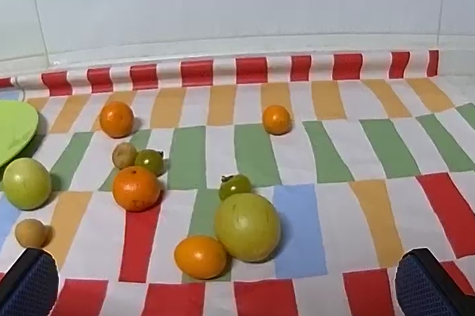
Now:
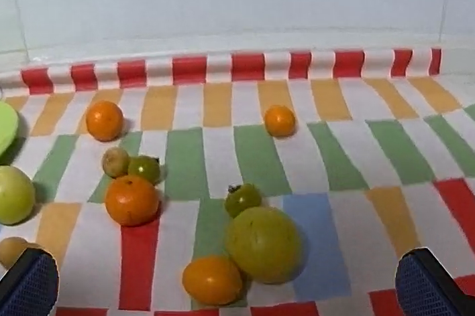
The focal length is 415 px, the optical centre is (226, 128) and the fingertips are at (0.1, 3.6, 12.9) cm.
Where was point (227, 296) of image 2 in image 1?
[212, 271]
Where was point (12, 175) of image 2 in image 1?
[31, 166]
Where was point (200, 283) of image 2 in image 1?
[189, 258]
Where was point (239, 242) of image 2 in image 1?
[222, 222]
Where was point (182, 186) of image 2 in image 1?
[182, 177]
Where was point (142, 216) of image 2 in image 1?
[145, 202]
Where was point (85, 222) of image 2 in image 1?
[95, 208]
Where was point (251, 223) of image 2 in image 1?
[234, 205]
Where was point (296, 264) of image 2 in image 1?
[275, 245]
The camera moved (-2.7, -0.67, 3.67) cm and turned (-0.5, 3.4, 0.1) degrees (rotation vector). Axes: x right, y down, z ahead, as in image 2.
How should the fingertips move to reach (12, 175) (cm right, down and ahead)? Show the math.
Same point in image 1: (31, 166)
Lens distortion: too large to triangulate
Depth by eye ≈ 31.2 cm
Right of the camera ≈ -17.9 cm
Down from the camera ≈ 4.0 cm
From the fingertips = (right, down, depth) − fingertips = (-17.9, 4.0, 31.2) − (0.1, 3.6, 12.9) = (-18.0, 0.4, 18.3) cm
Between the fingers? no
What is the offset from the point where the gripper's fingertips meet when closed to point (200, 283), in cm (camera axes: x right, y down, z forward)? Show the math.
Same point in image 1: (189, 258)
Lens distortion: small
With the camera's turn undone = (189, 258) rotated by (0.5, -3.4, -0.1) degrees = (164, 255)
Shift in x = 164 − 200 = -36 px
Pixels from centre = 164 − 226 = -62 px
Depth = (focal length × move right − pixels from centre × move ahead) ÷ shift = (415 × (-2.7) − (-62) × 3.67) ÷ (-36) = (-1120.5 − (-227.54)) ÷ (-36) = -892.96 ÷ (-36) = 24.8 cm
Right of the camera ≈ -1.7 cm
Down from the camera ≈ 9.8 cm
From the fingertips = (right, down, depth) − fingertips = (-1.7, 9.8, 24.8) − (0.1, 3.6, 12.9) = (-1.8, 6.2, 11.9) cm
Between the fingers? no
